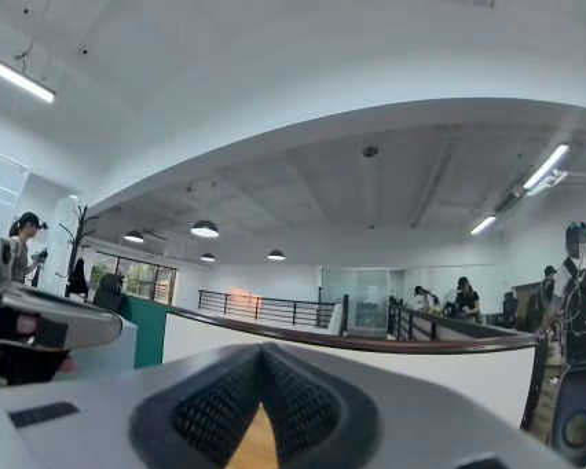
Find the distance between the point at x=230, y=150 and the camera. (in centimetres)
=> Approximately 139 centimetres.
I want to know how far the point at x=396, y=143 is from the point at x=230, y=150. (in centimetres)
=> Straight line: 289 centimetres.
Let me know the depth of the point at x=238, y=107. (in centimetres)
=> Its depth is about 146 centimetres.
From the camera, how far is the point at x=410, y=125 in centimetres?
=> 109 centimetres, roughly.
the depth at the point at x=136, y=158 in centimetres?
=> Close to 201 centimetres.
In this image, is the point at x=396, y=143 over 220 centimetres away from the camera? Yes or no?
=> Yes.
